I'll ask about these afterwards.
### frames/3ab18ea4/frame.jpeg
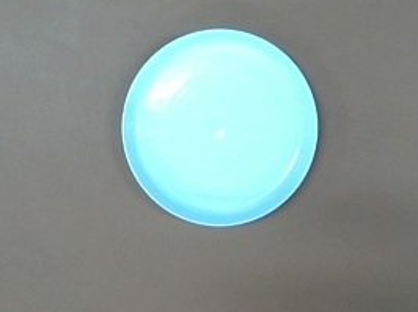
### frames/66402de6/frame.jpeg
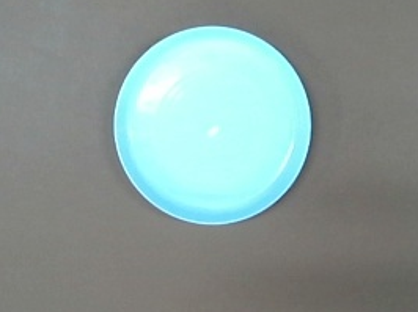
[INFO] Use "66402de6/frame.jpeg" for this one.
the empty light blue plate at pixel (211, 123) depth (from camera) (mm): 587
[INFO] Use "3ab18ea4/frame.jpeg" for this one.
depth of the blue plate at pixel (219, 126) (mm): 590
